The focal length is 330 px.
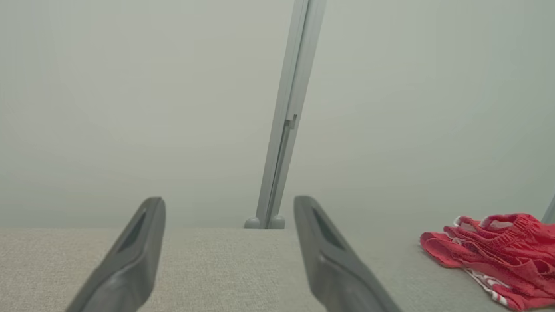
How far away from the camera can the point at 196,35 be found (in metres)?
0.602

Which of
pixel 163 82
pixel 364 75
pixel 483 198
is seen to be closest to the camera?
pixel 163 82

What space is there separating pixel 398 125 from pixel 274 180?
337mm

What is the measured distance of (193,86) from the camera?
63.5 cm

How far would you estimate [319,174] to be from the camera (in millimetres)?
831

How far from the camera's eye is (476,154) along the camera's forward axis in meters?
0.972

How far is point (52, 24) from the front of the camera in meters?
0.499

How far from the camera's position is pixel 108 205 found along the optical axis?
0.652 m

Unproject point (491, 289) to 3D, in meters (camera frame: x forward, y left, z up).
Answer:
(0.431, -0.263, -0.166)

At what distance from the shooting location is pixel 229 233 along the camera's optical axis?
463mm

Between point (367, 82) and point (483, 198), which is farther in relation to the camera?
point (483, 198)

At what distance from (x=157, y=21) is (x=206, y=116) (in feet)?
0.657

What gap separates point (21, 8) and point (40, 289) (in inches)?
17.61

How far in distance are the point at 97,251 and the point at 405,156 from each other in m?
0.766

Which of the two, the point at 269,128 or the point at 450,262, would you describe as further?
the point at 269,128

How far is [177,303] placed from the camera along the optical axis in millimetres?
301

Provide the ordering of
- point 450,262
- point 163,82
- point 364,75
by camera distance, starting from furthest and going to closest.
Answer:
point 364,75
point 163,82
point 450,262

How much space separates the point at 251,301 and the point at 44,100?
0.504 metres

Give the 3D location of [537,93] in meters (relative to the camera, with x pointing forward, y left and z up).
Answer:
(0.966, -0.702, 0.170)

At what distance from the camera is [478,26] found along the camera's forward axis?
2.713ft

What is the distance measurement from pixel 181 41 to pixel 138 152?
0.764ft

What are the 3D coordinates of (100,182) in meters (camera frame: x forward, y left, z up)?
(0.630, 0.358, -0.055)

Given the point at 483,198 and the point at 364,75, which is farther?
the point at 483,198
